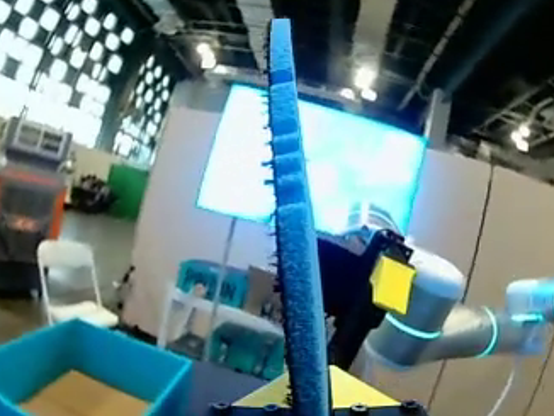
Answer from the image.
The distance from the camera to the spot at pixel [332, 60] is 21.2 feet.
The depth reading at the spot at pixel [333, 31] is 19.0 feet.
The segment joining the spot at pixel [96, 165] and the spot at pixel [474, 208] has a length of 23.3 feet.
